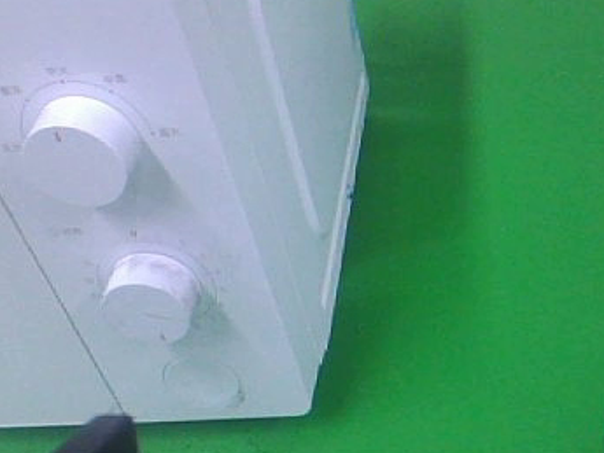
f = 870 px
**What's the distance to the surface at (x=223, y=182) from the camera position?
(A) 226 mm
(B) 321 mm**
(B)

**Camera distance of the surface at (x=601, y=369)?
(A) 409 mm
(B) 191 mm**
(A)

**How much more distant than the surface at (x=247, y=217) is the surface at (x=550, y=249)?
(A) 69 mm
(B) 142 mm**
(B)

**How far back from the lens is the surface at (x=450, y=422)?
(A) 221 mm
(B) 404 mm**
(B)

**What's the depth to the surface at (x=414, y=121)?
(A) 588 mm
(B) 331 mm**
(A)

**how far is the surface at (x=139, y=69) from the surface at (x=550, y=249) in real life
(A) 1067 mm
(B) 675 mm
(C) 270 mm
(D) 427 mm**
(C)

